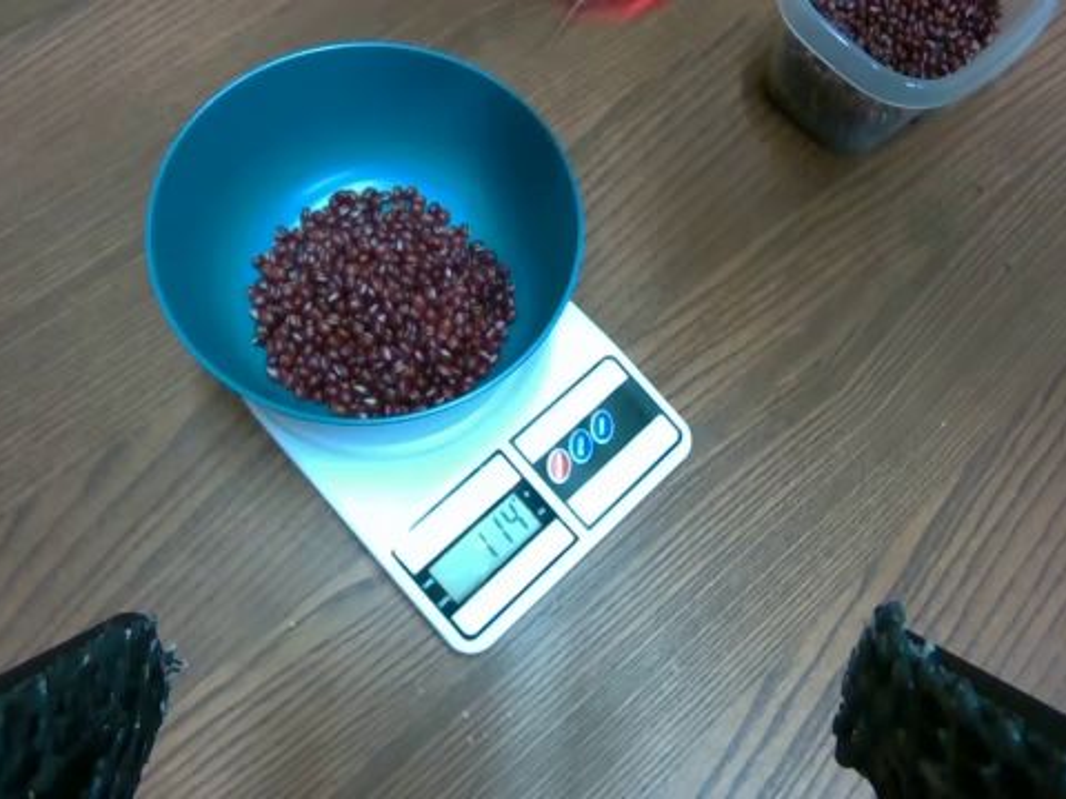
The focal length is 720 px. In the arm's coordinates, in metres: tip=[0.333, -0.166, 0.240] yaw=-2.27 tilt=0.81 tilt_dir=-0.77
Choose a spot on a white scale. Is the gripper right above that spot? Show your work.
White scale: at (478, 491)
Going straight down, the gripper lands at: (476, 661)
Error right in the picture ≈ -0.001 m
Error up in the picture ≈ 0.073 m
Picture right, in the arm's axes = (cos(yaw), sin(yaw)) = (cos(-2.27), sin(-2.27)) = (-0.644, -0.765)
Picture up, in the arm's axes = (-sin(yaw), cos(yaw)) = (0.765, -0.644)
Move = error right · picture right + error up · picture up = -0.001 · (-0.644, -0.765) + 0.073 · (0.765, -0.644) = (0.056, -0.046) m
New position = tip + move = (0.333, -0.166) + (0.056, -0.046) = (0.389, -0.212) m
Length of the move = √(0.056² + (-0.046)²) = 0.072 m
Lined up (within 0.02 m)? 0.072 ≥ 0.02, so no
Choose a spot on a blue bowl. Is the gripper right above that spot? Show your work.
Blue bowl: at (360, 114)
Going straight down, the gripper lands at: (476, 661)
Error right in the picture ≈ -0.060 m
Error up in the picture ≈ 0.233 m
Picture right, in the arm's axes = (cos(yaw), sin(yaw)) = (cos(-2.27), sin(-2.27)) = (-0.644, -0.765)
Picture up, in the arm's axes = (-sin(yaw), cos(yaw)) = (0.765, -0.644)
Move = error right · picture right + error up · picture up = -0.060 · (-0.644, -0.765) + 0.233 · (0.765, -0.644) = (0.217, -0.104) m
New position = tip + move = (0.333, -0.166) + (0.217, -0.104) = (0.550, -0.270) m
Length of the move = √(0.217² + (-0.104)²) = 0.241 m
Lined up (within 0.02 m)? 0.241 ≥ 0.02, so no
